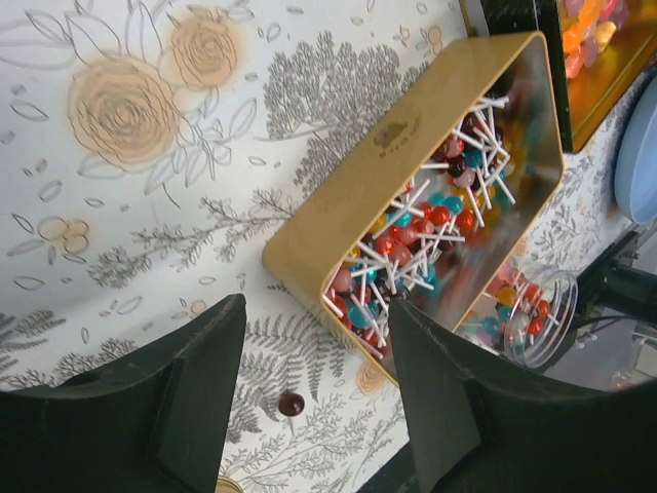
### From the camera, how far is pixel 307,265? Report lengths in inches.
7.2 in or so.

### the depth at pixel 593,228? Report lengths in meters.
0.483 m or so.

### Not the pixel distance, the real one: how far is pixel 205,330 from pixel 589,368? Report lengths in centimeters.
I get 78.0 cm.

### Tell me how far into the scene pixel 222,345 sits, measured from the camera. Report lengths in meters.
Its depth is about 0.110 m.

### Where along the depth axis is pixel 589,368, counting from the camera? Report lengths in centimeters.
The depth is 68.0 cm.

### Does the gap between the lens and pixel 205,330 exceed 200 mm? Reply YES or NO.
NO

